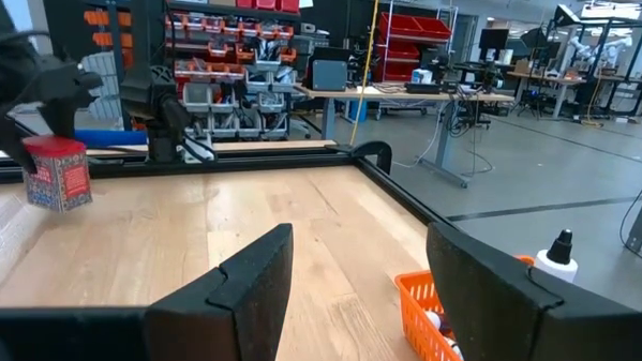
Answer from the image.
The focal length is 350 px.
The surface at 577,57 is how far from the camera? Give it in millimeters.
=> Depth: 4937 millimeters.
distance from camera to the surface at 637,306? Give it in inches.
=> The surface at 637,306 sits about 64.5 inches away.
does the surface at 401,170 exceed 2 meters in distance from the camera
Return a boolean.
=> True
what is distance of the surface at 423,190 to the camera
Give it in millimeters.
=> Estimated at 2824 millimeters.
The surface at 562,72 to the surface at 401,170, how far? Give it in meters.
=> Approximately 3.715 meters.
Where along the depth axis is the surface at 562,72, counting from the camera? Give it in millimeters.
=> The depth is 5046 millimeters.
